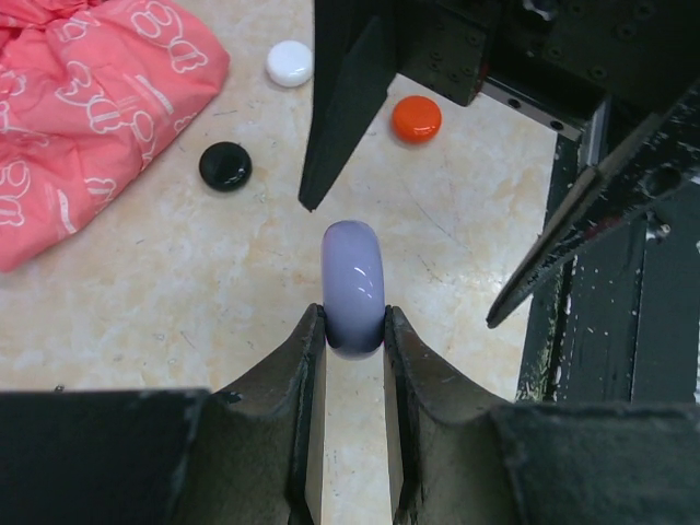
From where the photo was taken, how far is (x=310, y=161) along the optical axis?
175 millimetres

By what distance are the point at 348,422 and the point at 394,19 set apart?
295 millimetres

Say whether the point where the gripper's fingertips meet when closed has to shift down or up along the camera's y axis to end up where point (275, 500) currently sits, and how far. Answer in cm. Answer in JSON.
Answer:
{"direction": "down", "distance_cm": 1.8}

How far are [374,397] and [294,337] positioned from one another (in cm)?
26.4

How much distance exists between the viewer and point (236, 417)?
4.1 centimetres

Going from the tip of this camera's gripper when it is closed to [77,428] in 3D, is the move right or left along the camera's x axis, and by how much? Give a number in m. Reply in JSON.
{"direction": "left", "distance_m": 0.022}

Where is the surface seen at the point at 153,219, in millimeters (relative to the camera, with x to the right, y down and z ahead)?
(-189, -41, 399)

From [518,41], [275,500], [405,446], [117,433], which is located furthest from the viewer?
[518,41]

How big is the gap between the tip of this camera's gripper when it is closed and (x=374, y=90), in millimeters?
99

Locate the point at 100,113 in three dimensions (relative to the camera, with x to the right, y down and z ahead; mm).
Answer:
(-210, -123, 348)

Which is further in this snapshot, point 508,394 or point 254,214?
point 254,214

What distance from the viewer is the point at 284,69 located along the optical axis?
0.424 meters

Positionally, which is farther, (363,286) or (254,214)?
(254,214)

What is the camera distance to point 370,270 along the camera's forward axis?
0.135 metres

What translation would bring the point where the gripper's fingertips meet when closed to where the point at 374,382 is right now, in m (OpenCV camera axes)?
(0.015, 0.082, 0.213)

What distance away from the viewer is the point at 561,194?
415 mm

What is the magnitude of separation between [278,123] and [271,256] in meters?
0.140

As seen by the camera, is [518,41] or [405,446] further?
[518,41]

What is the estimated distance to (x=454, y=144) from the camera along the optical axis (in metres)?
0.424

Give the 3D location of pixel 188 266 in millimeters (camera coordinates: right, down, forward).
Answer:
(-151, 3, 387)

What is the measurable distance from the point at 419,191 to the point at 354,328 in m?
0.297

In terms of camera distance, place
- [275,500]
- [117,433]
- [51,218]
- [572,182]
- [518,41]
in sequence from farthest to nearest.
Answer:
[572,182] > [51,218] > [518,41] > [275,500] > [117,433]

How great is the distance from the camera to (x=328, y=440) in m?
0.349

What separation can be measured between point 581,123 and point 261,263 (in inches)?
11.23

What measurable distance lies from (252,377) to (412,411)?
3.3cm

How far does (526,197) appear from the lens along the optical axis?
40.9 cm

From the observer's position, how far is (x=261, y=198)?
40.6cm
